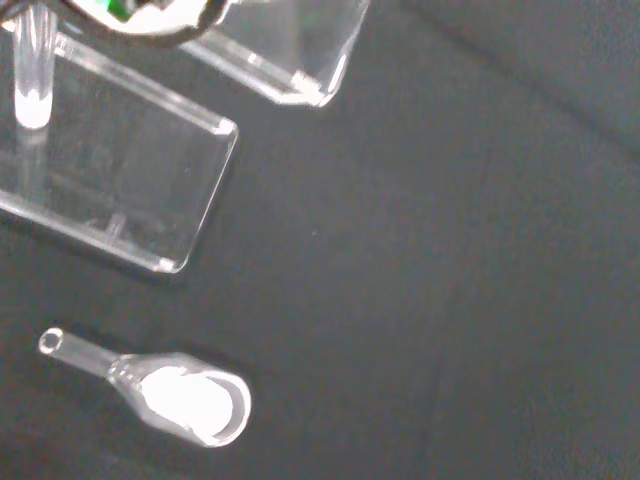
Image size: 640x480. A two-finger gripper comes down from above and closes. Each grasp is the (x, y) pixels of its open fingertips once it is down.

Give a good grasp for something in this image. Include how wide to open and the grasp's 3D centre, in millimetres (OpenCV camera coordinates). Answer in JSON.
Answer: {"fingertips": [[136, 336], [228, 455]], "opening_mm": 78, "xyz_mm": [-72, 80, 314]}

